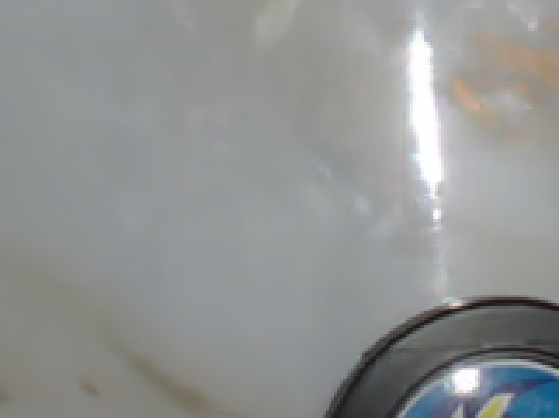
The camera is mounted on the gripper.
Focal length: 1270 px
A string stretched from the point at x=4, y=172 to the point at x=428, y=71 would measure 9.3 cm.
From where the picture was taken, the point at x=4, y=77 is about 27.4 cm away.
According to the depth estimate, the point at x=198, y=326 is 26.7 cm from the camera.
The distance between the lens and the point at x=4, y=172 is 27.2 cm.
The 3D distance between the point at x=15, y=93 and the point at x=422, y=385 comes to 10.8 cm.
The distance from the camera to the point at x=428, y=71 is 26.9 cm.
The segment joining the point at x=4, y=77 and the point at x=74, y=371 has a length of 6.5 cm.
